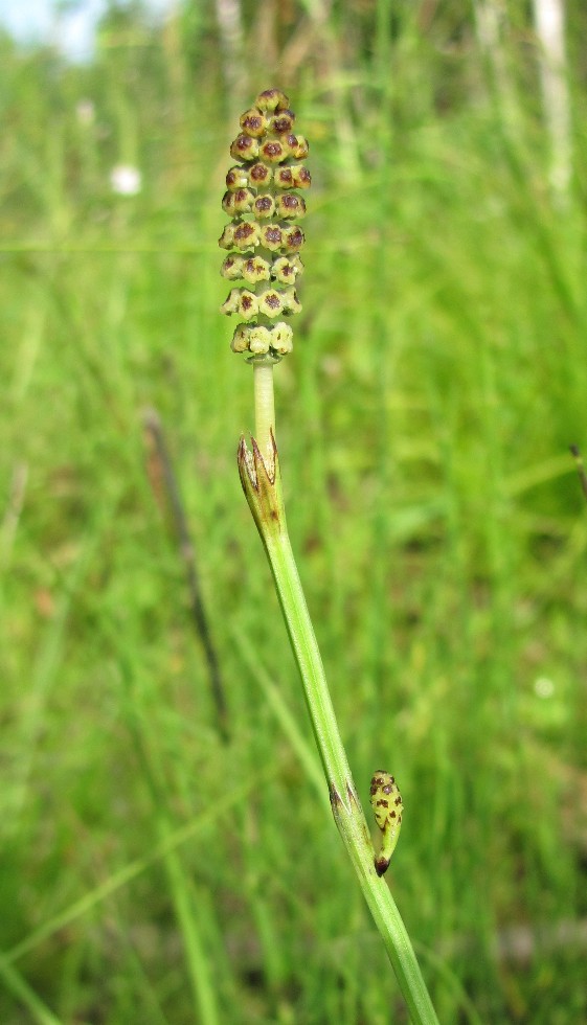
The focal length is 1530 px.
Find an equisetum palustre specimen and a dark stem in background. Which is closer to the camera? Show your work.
Equisetum palustre specimen: pixel (275, 302), depth: about 11.1 cm
Dark stem in background: pixel (184, 547), depth: about 24.4 cm
Compare the depths: 11.1 < 24.4
Closer: equisetum palustre specimen
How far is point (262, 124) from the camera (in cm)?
11.0
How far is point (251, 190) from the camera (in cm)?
11.0
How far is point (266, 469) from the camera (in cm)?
11.0
